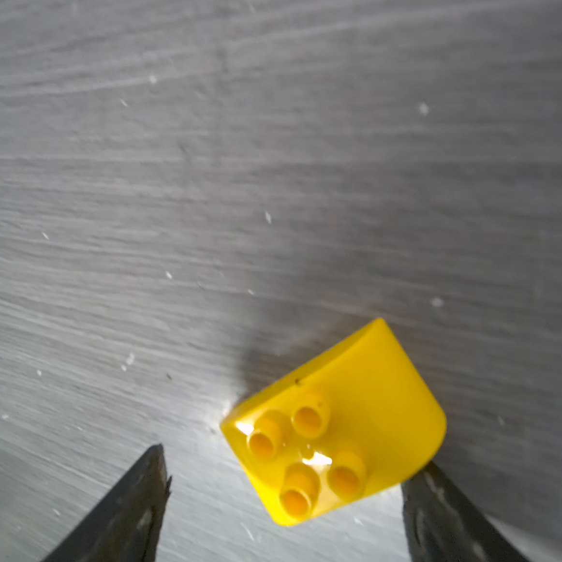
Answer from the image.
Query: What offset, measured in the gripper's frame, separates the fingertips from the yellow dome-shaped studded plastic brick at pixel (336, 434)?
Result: Right 1.1 cm, up 1.8 cm and back 0.6 cm
